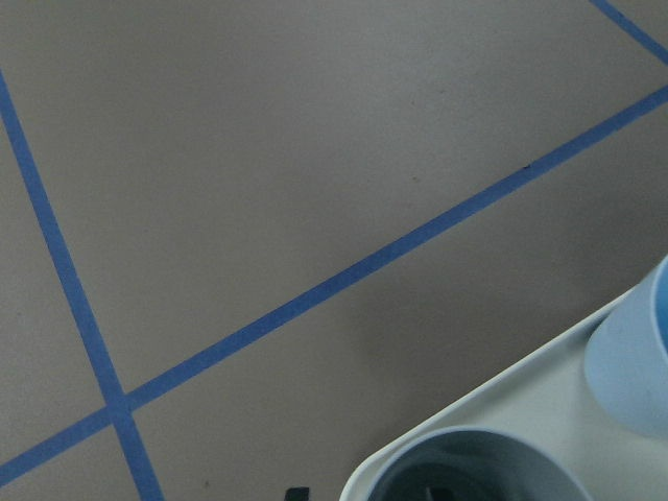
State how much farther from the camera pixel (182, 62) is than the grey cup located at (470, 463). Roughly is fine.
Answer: about 14 centimeters
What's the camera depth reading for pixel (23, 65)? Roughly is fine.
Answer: about 35 centimeters
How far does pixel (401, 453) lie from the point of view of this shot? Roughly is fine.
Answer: about 18 centimeters
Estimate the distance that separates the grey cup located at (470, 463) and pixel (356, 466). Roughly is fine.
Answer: about 5 centimeters
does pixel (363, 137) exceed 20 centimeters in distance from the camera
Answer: yes
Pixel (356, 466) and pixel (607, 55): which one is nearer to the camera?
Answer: pixel (356, 466)
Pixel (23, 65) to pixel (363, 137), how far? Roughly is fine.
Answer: about 26 centimeters
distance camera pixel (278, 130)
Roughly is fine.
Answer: about 32 centimeters
